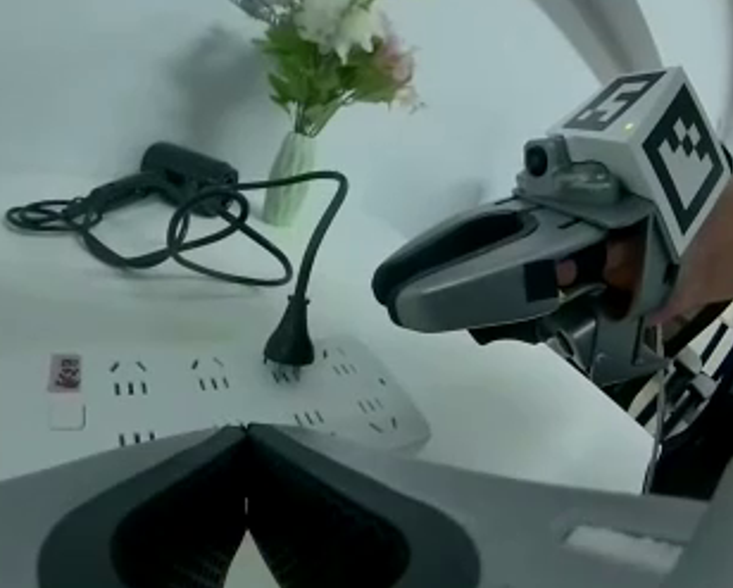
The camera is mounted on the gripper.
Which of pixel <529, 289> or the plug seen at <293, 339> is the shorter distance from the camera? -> pixel <529, 289>
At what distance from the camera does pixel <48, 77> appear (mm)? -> 282 mm
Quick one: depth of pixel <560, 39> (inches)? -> 34.8 in
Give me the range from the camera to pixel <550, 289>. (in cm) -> 17.0 cm
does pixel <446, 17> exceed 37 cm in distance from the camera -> yes
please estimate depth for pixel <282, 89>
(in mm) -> 386 mm
